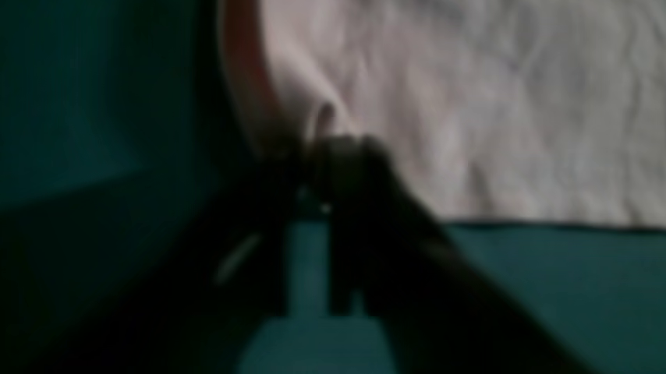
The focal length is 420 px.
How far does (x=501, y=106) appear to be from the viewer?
0.164 m

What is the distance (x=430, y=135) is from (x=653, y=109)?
5.35 inches

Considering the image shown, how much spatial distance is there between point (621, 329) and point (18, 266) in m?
0.239

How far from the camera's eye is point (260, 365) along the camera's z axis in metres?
0.124

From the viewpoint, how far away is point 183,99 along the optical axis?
0.380 feet

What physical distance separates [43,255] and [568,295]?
0.633 ft

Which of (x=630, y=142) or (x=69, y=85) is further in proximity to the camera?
(x=630, y=142)

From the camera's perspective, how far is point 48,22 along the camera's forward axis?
10.2 cm

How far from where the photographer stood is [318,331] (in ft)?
0.434

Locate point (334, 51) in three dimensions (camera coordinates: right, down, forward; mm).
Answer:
(0, -42, 133)

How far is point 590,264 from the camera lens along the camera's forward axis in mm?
188

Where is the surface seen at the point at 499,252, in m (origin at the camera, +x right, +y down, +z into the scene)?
(0.064, 0.025, 0.163)

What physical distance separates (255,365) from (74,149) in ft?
0.252

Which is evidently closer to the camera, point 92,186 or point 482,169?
point 92,186

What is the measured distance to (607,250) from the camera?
7.62 inches

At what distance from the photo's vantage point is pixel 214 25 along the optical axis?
120mm

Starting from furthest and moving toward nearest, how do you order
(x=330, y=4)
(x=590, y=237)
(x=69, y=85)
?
(x=590, y=237)
(x=330, y=4)
(x=69, y=85)

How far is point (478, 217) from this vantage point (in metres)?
0.158

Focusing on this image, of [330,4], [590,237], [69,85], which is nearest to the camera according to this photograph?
[69,85]

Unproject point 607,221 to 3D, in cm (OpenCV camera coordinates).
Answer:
(12.3, 1.6, 19.1)

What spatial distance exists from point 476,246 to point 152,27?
129 mm

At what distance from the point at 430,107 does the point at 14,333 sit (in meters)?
0.136

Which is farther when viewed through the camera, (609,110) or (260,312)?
(609,110)
